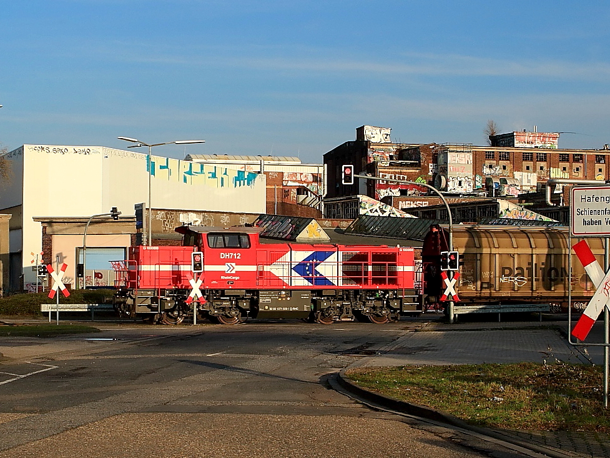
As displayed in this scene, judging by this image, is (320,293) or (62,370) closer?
(62,370)

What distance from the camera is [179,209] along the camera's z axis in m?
72.3

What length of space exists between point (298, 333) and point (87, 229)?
39026 millimetres

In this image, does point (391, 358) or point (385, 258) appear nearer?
point (391, 358)

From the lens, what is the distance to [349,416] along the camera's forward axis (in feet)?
36.3

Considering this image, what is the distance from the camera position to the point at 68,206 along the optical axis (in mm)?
67477

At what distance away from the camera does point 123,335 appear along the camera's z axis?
26.3 metres

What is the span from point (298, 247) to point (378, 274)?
363 centimetres

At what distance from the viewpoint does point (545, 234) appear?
3446 centimetres

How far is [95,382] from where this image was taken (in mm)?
14715

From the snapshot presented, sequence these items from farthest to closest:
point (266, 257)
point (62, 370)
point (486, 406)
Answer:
point (266, 257), point (62, 370), point (486, 406)

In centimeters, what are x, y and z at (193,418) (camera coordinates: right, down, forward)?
(-148, 253, 1072)

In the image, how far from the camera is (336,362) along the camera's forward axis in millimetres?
18347

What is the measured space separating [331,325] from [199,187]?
150 ft

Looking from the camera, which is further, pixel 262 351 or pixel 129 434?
pixel 262 351

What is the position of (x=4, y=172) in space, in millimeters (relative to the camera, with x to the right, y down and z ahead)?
(-22959, -4296, 61810)

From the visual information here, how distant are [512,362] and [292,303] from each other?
57.2 ft

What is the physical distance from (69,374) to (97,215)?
43479mm

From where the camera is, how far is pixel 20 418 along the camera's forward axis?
1084cm

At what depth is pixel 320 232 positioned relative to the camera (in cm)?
6680

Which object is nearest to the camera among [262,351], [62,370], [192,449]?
[192,449]

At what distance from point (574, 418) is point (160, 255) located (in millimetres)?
24286

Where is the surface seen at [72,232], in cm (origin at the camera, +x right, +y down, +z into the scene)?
(-1785, 29, 6199)
